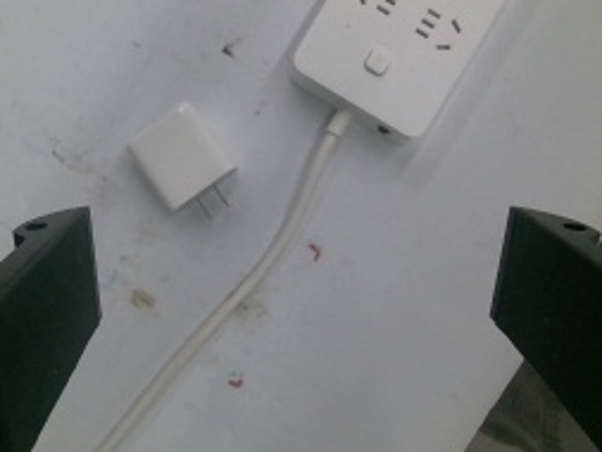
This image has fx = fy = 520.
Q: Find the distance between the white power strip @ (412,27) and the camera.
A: Roughly 29.9 cm.
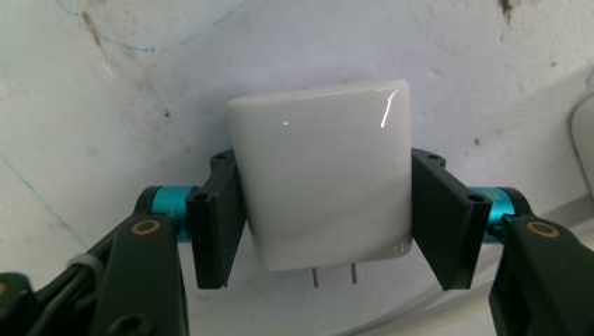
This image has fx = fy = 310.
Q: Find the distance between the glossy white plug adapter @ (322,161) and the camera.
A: Roughly 7.1 cm.
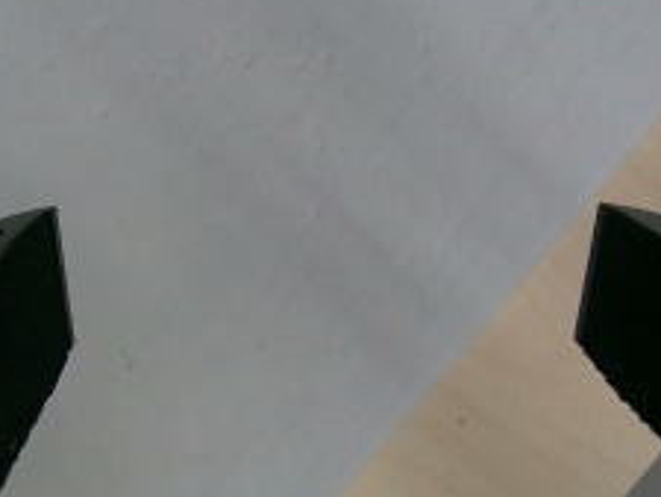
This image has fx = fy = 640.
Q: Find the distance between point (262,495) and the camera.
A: Roughly 26.3 cm.
